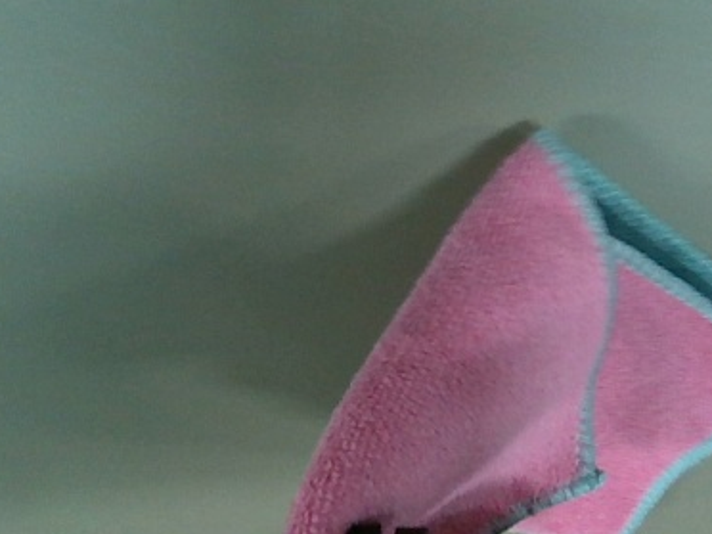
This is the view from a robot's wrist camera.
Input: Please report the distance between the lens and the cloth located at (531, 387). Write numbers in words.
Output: Nineteen centimetres
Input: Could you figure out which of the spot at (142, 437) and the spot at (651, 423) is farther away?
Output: The spot at (142, 437)
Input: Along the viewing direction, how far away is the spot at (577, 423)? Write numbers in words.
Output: Twenty-one centimetres
